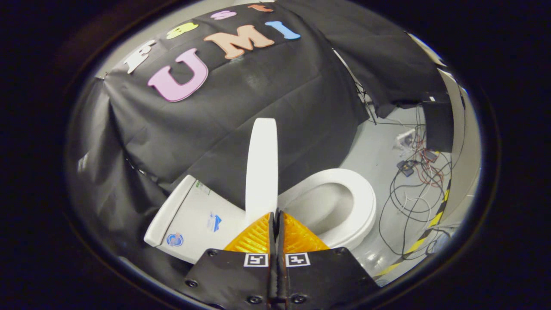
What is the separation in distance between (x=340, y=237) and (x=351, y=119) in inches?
35.95

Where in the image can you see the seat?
(344, 202)

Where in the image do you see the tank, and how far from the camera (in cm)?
[189, 219], 30.1 cm

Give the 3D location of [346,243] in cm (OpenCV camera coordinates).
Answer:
(16.0, 22.4, 24.9)

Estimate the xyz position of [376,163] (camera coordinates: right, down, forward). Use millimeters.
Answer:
(626, 20, 751)

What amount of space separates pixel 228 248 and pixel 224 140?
0.624 meters

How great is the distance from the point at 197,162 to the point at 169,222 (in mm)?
427

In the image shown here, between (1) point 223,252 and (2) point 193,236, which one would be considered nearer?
(1) point 223,252

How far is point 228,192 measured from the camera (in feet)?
2.298

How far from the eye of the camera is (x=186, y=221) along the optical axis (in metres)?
0.288

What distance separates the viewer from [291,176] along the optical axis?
2.647ft

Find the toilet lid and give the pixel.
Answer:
(261, 165)

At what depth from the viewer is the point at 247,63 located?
544mm

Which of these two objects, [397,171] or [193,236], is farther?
[397,171]

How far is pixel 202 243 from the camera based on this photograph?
273mm

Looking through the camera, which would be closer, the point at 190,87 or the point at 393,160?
the point at 190,87

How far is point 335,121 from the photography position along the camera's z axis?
0.817 meters

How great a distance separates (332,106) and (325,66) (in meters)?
0.332

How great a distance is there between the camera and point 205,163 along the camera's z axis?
62.5 cm

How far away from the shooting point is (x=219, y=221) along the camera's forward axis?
39.6 cm
